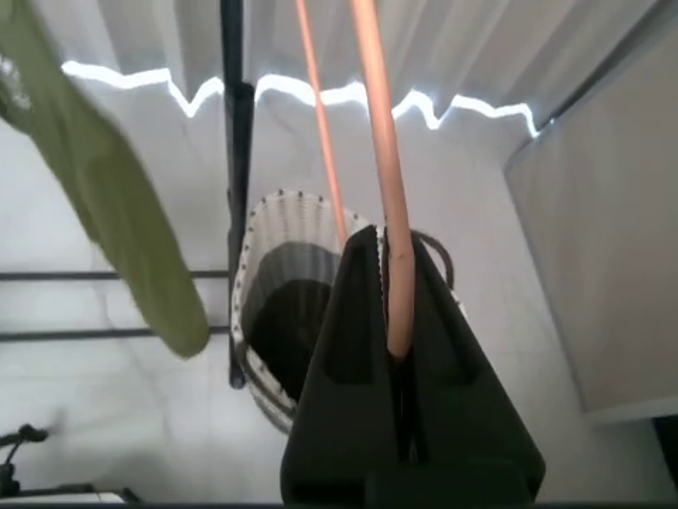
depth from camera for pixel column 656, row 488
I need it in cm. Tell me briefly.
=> Somewhere near 116.9 centimeters.
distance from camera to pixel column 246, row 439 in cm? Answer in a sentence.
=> That's 103.6 centimeters.
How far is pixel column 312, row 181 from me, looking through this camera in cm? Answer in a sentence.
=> The depth is 133.4 centimeters.
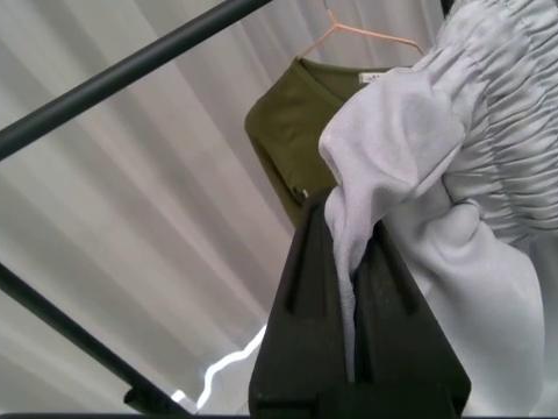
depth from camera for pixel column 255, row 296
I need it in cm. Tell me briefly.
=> Somewhere near 145.7 centimeters.
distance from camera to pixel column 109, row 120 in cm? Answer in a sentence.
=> That's 107.0 centimeters.
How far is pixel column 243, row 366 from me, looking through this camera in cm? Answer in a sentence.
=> The depth is 149.3 centimeters.
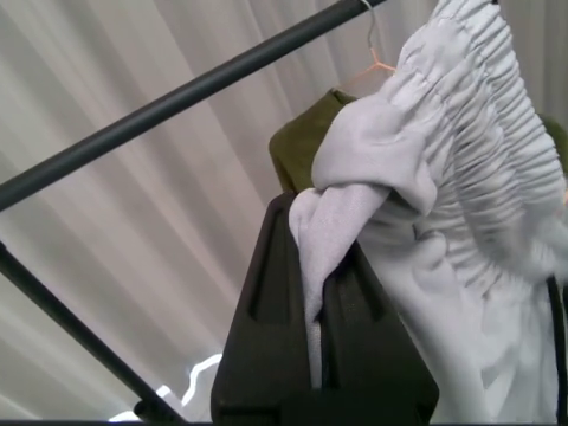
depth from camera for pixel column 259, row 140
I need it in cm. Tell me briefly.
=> Somewhere near 122.9 centimeters.
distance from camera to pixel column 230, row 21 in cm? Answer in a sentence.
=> That's 102.0 centimeters.
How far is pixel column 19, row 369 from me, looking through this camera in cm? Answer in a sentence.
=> The depth is 121.9 centimeters.
